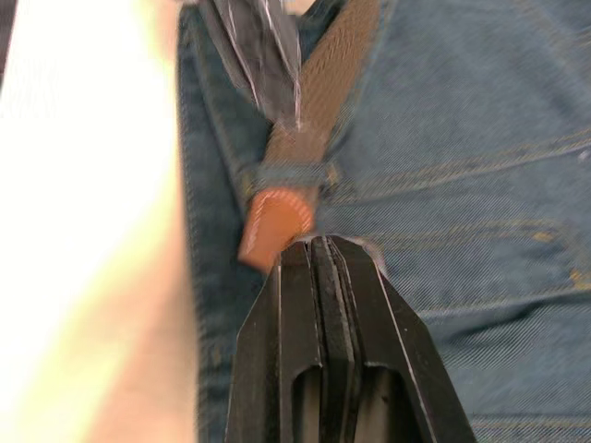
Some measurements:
Q: Looking at this photo, what's the depth of the spot at (432, 209)?
A: 0.192 m
Q: How far does the camera sit from the spot at (182, 87)?
A: 0.188 m
Q: Please report the distance between the lens and the spot at (287, 315).
A: 0.062 m
Q: The spot at (469, 149) — depth?
A: 0.214 m
Q: The spot at (170, 149) closer than the spot at (452, 135)? Yes or no?
A: yes
